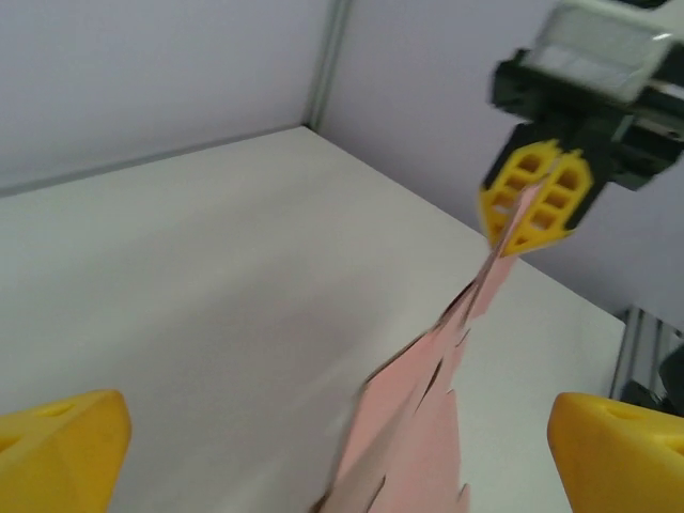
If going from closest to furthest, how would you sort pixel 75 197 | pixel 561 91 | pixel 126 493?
pixel 561 91, pixel 126 493, pixel 75 197

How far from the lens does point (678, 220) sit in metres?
0.618

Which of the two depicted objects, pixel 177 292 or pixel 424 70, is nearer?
pixel 177 292

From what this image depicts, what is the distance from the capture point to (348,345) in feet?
1.570

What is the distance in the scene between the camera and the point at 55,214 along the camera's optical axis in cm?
50.2

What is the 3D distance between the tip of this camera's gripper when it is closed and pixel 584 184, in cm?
18.7

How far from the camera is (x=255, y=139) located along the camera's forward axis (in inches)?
31.54

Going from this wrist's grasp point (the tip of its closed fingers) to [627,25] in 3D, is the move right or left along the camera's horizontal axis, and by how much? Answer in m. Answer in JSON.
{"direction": "right", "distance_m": 0.102}

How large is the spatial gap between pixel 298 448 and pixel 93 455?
1.044ft

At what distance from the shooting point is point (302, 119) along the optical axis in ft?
3.242

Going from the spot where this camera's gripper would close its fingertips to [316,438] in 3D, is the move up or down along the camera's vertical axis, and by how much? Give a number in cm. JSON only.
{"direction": "down", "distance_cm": 13.2}

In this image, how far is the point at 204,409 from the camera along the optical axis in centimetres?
37.4

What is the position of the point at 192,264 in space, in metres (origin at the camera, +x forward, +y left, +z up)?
(0.505, 0.176, -0.010)

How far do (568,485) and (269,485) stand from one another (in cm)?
30.5

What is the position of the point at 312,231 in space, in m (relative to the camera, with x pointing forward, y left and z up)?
(0.627, 0.038, 0.038)

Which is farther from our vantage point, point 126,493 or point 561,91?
point 126,493

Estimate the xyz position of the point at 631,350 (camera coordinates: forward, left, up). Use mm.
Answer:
(606, -428, -136)

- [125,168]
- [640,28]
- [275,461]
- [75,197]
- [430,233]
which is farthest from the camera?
[430,233]

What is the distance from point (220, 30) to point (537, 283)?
0.654 meters

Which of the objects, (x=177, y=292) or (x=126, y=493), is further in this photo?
(x=177, y=292)

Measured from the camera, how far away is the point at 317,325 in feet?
1.602

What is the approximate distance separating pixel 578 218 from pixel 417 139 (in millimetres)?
657

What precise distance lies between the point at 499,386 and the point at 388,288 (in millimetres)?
184

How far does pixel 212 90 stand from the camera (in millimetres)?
726

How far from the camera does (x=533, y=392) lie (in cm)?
49.5

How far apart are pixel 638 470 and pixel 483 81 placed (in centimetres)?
76.2

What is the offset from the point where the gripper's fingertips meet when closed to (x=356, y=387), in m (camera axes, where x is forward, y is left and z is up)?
(0.343, -0.017, -0.102)
